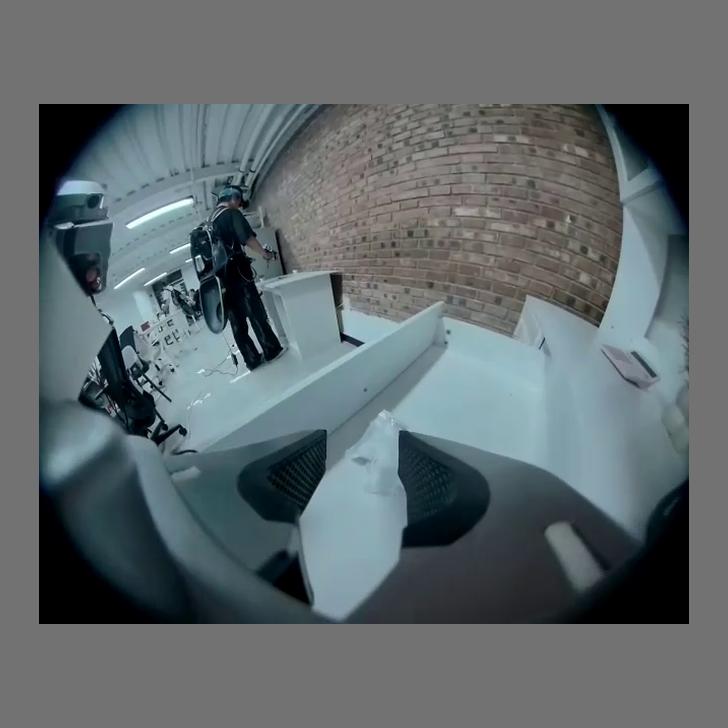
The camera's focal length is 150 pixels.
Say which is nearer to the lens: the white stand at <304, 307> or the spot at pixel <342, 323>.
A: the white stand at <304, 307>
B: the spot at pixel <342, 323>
A
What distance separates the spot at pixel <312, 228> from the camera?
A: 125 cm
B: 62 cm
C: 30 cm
A
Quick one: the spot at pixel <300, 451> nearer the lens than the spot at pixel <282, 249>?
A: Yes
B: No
A
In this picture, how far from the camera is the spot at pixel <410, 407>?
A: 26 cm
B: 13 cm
A
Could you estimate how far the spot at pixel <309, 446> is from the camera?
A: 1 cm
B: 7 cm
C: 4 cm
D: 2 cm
B
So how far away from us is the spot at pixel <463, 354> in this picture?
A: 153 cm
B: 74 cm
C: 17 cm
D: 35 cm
D
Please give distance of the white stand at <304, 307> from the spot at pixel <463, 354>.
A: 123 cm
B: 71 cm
A
